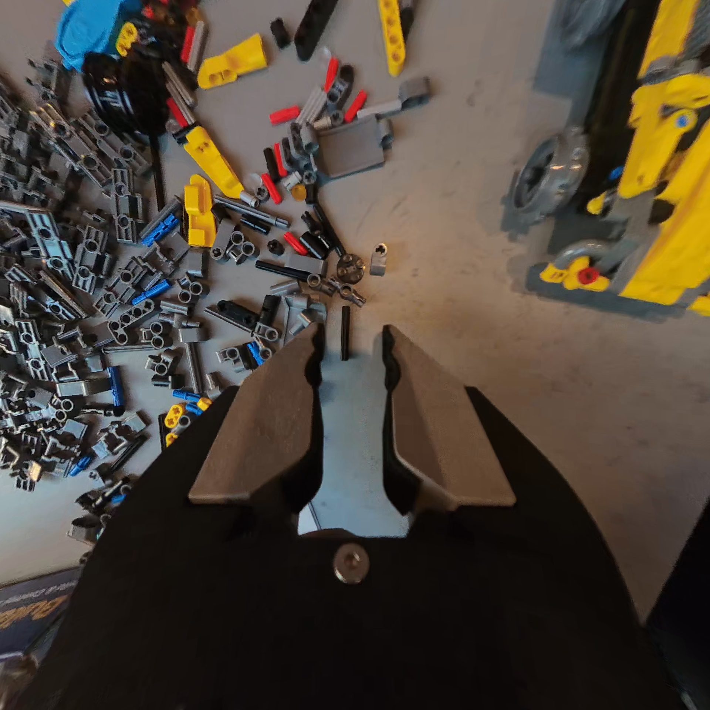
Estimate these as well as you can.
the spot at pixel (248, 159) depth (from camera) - 16 cm
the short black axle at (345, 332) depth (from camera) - 17 cm
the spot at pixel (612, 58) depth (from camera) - 13 cm
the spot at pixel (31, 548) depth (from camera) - 20 cm
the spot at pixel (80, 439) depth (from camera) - 18 cm
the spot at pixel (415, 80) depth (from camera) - 15 cm
